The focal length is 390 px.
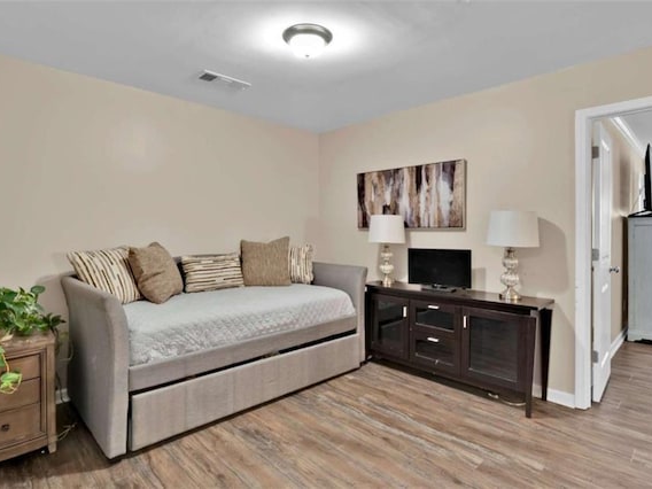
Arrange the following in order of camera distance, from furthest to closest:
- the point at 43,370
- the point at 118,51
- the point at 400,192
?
the point at 400,192 → the point at 118,51 → the point at 43,370

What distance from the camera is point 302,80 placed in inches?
112

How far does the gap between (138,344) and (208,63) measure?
1815 mm

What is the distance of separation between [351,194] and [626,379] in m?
2.83

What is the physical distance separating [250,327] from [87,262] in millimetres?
1152

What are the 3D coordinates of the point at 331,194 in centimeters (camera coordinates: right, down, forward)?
(6, -56, 432)

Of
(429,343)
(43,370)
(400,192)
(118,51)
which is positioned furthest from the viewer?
(400,192)

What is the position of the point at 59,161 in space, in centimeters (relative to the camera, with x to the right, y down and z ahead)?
(-186, -58, 265)

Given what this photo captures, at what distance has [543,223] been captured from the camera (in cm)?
278

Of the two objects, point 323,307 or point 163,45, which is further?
point 323,307

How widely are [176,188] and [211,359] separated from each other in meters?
1.60

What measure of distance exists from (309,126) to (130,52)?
205cm

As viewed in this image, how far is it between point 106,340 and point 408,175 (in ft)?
8.91

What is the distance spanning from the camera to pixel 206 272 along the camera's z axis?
10.2 ft

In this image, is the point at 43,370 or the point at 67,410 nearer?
the point at 43,370

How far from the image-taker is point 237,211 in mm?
3703

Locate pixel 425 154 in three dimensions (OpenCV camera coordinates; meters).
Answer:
(0.88, -0.80, 3.45)

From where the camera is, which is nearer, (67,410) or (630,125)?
(67,410)

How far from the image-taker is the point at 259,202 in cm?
389

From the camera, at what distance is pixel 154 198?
3.14 metres

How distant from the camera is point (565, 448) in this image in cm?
215

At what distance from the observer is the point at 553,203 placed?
273 cm

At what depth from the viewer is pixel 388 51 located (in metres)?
2.36
